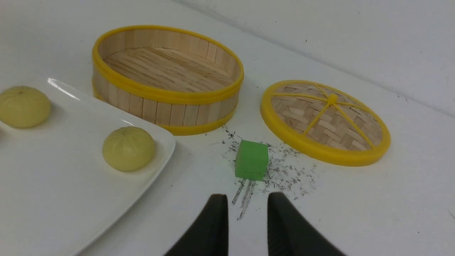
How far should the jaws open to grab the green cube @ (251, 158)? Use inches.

1.6

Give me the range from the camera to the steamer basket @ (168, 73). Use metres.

0.519

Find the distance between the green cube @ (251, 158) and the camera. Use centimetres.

38.8

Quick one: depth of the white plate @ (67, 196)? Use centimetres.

32.4

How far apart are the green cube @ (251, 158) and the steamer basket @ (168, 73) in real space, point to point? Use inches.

8.8

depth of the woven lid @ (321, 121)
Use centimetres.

49.7

